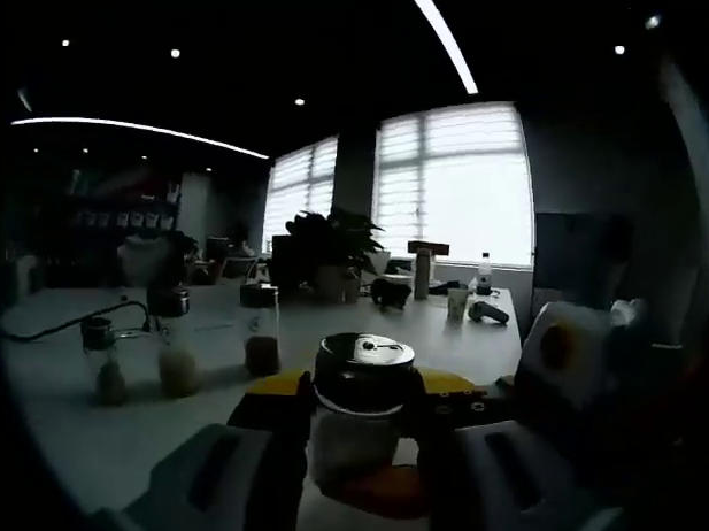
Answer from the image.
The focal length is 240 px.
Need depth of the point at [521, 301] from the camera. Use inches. Approx. 67.7 in.
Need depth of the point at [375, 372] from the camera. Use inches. Approx. 3.6 in.
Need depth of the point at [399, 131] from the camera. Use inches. Approx. 99.6 in.
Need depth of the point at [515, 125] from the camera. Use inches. Approx. 67.3 in.
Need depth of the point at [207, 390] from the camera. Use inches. Approx. 8.7 in.
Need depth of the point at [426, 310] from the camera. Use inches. Approx. 30.9 in.
